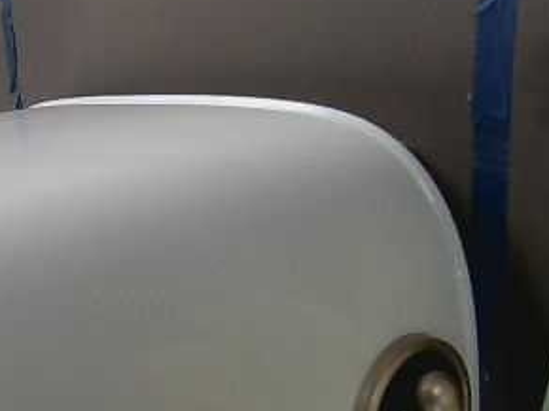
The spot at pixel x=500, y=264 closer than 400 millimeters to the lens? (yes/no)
yes
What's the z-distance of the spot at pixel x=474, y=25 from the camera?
219 millimeters
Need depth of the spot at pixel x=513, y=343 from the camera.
228 millimeters
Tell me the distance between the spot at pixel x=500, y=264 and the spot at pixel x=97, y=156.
105 millimeters
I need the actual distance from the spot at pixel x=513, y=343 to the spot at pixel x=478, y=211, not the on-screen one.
35 millimeters
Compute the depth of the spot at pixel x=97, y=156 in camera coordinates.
192 millimeters
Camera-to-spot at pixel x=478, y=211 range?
228 millimeters
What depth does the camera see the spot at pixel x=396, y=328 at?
201 millimeters
